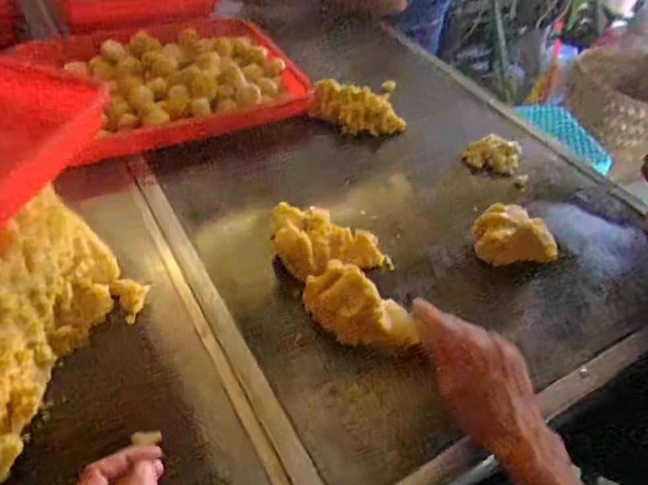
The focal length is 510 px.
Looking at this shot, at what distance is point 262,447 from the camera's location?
17.56 inches

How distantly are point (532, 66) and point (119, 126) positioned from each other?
185.3 centimetres

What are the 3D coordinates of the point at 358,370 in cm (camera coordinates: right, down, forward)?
(3.4, 12.4, 49.3)

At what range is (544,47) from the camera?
2008 millimetres

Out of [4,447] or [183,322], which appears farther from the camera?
[183,322]

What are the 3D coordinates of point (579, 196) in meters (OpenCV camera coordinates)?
(0.382, -0.070, 0.758)

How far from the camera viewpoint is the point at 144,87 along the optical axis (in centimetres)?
74.3

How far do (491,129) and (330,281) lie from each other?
0.547m

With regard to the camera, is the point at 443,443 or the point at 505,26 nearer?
the point at 443,443

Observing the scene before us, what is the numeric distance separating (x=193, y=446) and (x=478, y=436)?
0.248 meters

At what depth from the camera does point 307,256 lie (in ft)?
1.829

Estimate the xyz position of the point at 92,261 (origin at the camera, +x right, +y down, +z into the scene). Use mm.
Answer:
(-236, 20, 517)

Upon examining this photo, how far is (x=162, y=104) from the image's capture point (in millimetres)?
717

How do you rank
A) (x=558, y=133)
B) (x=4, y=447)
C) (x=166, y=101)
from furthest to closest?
(x=558, y=133)
(x=166, y=101)
(x=4, y=447)

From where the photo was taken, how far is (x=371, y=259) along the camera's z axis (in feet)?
1.954

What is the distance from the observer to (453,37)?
2.183 m

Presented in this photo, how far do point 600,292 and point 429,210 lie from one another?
28.4 centimetres

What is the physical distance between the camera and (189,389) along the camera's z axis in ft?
1.582

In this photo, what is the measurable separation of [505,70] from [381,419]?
1.863 metres

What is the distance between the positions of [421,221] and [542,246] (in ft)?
0.716

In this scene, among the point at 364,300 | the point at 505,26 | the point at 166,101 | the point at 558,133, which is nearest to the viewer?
the point at 364,300

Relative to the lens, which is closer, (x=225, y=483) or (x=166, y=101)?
(x=225, y=483)

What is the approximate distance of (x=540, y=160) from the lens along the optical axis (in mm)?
824
